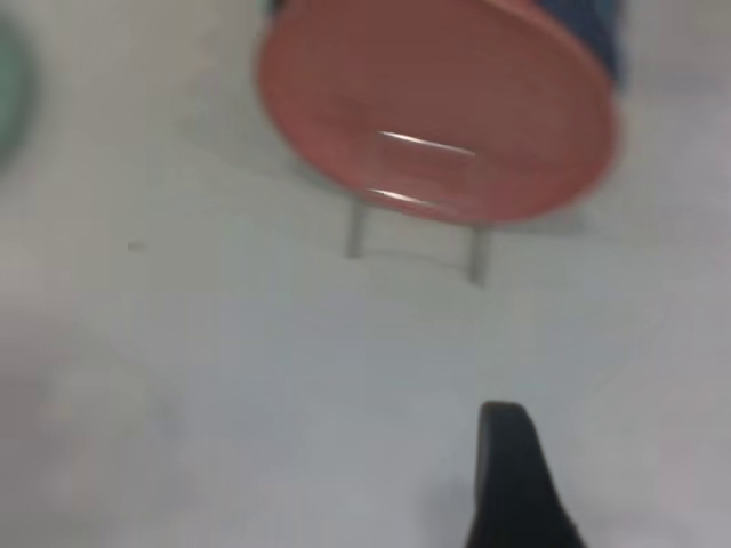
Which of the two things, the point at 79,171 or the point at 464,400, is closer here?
the point at 464,400

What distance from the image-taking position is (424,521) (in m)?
0.420

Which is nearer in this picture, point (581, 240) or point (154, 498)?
point (154, 498)

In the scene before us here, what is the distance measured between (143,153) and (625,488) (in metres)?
0.391

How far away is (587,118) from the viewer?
0.389 m

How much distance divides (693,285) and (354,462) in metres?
0.253

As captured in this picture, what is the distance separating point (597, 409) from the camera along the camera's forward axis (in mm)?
440

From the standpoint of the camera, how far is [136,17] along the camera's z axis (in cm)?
53.9

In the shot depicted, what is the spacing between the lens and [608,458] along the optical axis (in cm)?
43.0

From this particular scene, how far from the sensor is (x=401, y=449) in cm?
43.3

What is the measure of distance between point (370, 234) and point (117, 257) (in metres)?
0.174

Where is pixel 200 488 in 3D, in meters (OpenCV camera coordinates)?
(-0.097, 0.128, 0.428)

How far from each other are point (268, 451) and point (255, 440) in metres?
0.011

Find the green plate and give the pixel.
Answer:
(10, 93)

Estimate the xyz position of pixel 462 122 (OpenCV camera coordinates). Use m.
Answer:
(0.064, -0.098, 0.435)

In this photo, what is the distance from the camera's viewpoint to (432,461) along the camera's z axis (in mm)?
431

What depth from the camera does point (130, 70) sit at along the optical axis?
0.524 m
